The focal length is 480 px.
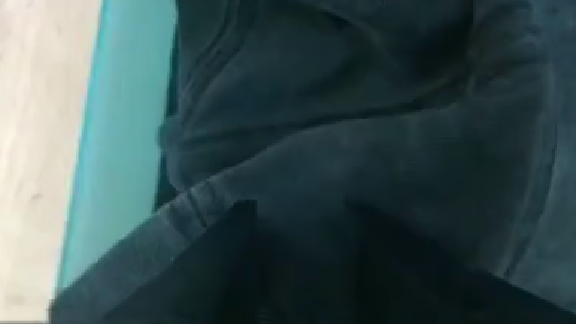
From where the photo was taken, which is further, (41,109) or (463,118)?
(41,109)

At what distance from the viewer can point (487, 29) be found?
102 millimetres

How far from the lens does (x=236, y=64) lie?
11.3cm

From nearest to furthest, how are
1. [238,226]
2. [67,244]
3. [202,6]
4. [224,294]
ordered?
[224,294], [238,226], [202,6], [67,244]

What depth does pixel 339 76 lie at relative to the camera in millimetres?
108

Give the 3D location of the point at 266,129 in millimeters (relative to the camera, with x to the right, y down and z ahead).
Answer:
(-5, -8, 109)

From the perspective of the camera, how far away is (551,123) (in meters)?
0.103

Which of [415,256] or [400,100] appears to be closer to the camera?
[415,256]

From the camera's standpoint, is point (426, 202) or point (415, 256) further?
point (426, 202)

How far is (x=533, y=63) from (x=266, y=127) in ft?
0.187

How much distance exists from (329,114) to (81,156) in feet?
0.392

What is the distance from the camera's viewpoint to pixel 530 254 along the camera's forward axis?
10.6 centimetres

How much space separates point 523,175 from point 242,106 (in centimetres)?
6.0

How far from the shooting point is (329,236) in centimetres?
9.9

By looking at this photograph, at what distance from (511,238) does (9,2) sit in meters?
0.205

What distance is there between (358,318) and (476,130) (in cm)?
4.4

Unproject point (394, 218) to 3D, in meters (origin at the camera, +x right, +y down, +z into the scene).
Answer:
(0.021, 0.011, 0.099)

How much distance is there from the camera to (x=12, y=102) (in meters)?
0.189

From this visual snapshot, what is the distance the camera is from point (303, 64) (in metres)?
0.109

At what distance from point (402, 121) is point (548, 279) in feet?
0.152

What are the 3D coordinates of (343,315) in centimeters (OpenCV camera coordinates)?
(1.1, 3.0, 9.7)

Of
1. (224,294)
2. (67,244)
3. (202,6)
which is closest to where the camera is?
(224,294)

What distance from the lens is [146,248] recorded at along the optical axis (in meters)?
0.105
